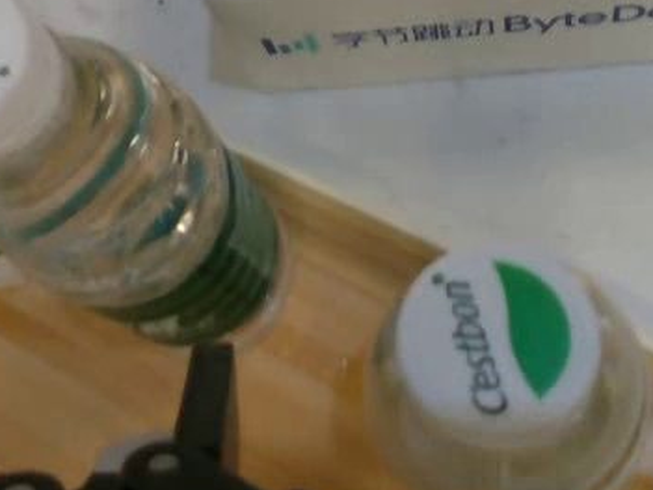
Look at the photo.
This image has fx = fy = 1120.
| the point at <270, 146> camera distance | 0.397 meters |
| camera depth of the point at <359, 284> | 0.376 meters |
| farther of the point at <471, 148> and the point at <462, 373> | The point at <471, 148> |
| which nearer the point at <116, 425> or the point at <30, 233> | The point at <30, 233> |
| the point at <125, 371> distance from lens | 0.386 meters |
